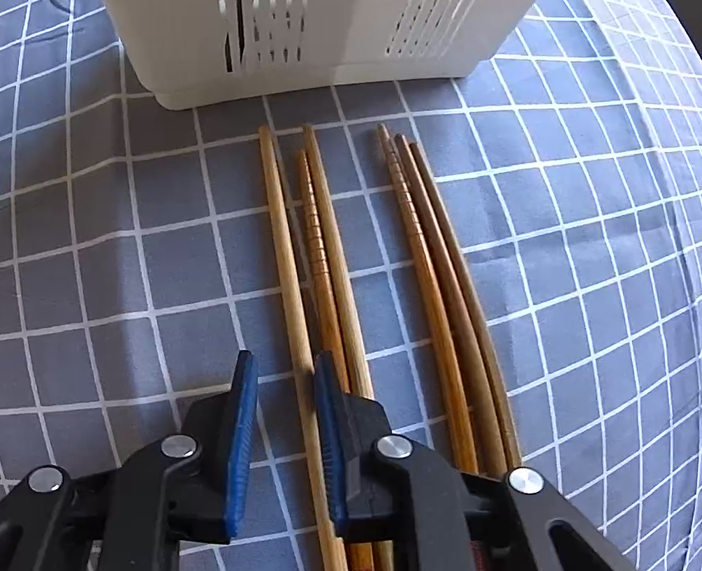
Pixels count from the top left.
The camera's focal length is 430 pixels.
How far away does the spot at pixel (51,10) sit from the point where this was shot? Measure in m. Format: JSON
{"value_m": 0.135}
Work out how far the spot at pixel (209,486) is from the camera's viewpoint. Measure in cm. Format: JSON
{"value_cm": 7.2}
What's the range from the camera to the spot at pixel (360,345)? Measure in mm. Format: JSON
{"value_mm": 139}
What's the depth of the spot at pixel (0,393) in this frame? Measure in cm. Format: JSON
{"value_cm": 11.3}
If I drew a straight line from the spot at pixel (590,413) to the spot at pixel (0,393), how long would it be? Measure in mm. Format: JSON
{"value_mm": 230}
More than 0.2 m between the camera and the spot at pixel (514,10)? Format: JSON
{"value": false}
